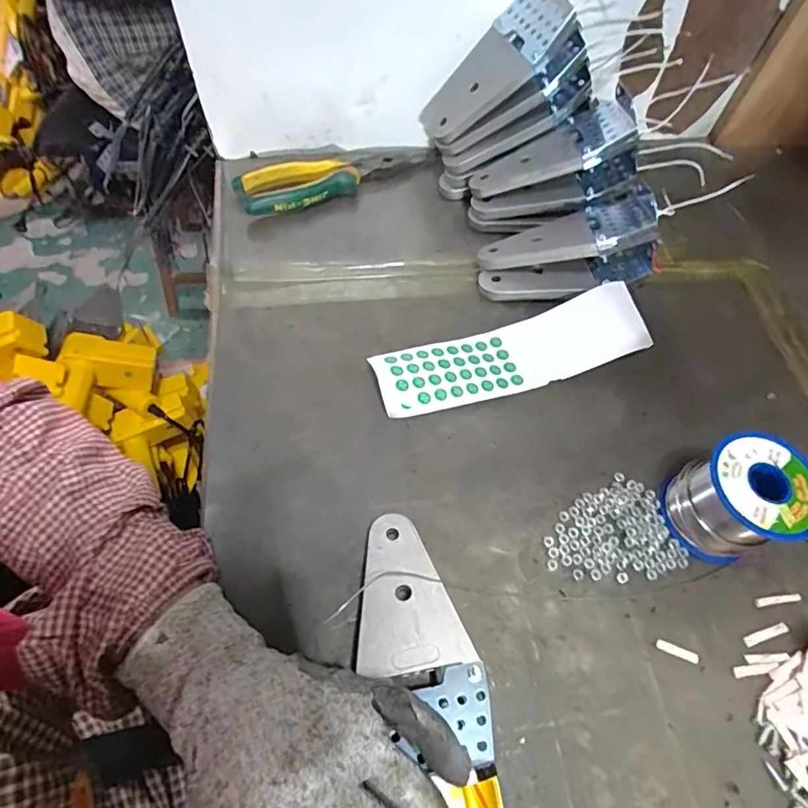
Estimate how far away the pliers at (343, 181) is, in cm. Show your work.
Opposite edges: (232, 190), (431, 155)
True size parallel to the image plane ≈ 19.6 cm
Apparent size = √((431 − 232)² + (190 − 155)²) = 202 px
Focal length ≈ 500 px
Distance = focal length × true size / apparent size = 500 × 19.6 / 202 = 48.5 cm
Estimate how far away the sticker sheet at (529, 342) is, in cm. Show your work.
Opposite edges: (380, 395), (639, 315)
True size parallel to the image plane ≈ 21.0 cm
Apparent size = √((639 − 380)² + (395 − 315)²) = 271 px
Distance = focal length × true size / apparent size = 500 × 21.0 / 271 = 38.7 cm
